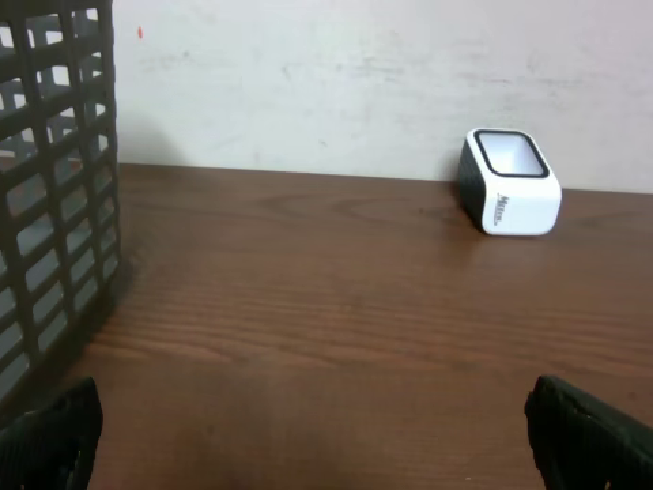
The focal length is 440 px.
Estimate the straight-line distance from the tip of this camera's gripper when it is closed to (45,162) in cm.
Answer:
20.2

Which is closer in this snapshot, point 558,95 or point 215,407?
point 215,407

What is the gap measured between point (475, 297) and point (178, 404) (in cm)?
26.9

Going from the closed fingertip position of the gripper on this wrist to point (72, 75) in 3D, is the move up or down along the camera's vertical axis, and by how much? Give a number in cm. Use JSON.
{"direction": "up", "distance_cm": 12.4}

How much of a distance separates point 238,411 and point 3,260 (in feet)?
0.527

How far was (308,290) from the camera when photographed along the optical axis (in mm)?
396

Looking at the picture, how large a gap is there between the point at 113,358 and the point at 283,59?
1.343 ft

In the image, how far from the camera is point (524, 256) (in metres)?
0.476

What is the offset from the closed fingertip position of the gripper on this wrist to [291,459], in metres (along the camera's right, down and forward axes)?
(-0.016, 0.092, 0.163)

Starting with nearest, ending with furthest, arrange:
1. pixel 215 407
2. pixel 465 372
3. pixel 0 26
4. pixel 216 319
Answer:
pixel 0 26, pixel 215 407, pixel 465 372, pixel 216 319

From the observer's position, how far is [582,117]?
1.975 feet

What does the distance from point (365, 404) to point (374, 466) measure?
0.043 meters

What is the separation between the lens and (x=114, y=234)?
317 millimetres

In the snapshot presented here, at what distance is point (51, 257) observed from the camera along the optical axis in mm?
242

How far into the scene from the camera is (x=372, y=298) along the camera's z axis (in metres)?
0.393

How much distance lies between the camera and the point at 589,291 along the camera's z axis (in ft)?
1.406

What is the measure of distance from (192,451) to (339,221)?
0.309 meters

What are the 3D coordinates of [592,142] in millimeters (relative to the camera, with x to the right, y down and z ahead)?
(367, -142, 619)

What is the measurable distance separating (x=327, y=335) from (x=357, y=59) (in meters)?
0.369

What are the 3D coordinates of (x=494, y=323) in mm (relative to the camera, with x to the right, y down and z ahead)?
(142, 66, 378)

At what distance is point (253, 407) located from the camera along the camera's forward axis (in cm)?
28.7

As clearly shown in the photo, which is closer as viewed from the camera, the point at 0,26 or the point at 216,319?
the point at 0,26

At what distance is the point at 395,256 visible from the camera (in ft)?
1.497

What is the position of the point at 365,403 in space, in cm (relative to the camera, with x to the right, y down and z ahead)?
(2.6, 10.6, 29.7)

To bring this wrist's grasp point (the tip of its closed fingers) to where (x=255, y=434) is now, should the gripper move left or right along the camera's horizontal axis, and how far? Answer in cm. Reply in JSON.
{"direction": "left", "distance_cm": 4.0}

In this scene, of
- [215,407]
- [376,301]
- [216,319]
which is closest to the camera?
[215,407]

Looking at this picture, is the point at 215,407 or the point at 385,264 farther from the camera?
the point at 385,264
